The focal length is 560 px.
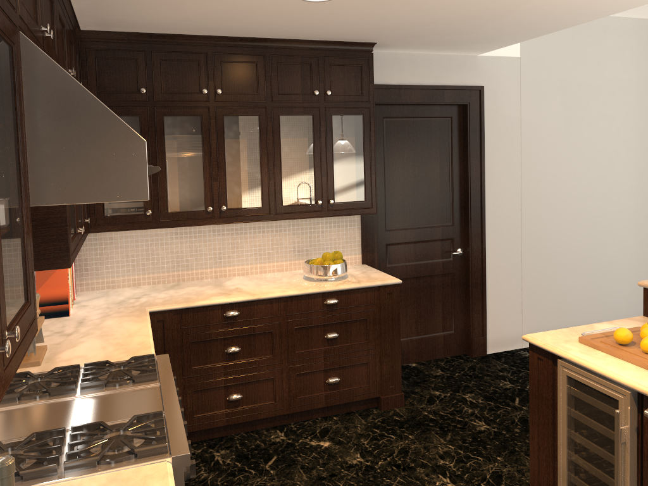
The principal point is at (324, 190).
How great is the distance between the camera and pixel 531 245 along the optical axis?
16.4ft

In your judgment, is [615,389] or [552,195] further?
[552,195]

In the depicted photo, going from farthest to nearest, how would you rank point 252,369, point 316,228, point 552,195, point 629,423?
point 552,195
point 316,228
point 252,369
point 629,423

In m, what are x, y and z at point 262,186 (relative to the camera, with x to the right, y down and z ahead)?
(-0.43, -0.03, 3.85)

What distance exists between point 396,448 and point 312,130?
2134 millimetres

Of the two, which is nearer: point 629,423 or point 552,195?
point 629,423

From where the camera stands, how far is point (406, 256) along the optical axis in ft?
15.4

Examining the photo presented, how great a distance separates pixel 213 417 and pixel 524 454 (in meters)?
1.89

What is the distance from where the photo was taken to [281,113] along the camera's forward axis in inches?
152

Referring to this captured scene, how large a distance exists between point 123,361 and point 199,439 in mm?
1393

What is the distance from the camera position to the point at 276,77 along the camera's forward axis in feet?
12.6

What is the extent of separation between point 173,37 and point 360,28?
121 cm

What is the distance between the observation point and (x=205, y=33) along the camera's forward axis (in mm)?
3617

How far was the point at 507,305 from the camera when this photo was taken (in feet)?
16.3

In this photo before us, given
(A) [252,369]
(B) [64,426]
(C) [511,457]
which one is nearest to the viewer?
(B) [64,426]

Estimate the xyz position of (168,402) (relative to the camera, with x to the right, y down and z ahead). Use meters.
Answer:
(-0.56, 0.76, 2.00)

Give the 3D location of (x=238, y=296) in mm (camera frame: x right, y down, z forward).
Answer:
(-543, 672, 3535)

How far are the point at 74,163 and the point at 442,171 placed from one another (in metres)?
3.68

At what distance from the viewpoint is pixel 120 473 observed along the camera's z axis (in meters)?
1.57

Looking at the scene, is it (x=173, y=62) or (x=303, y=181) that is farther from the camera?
(x=303, y=181)

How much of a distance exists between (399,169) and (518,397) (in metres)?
1.94

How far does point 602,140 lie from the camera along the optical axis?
205 inches

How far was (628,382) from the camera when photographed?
6.88 feet
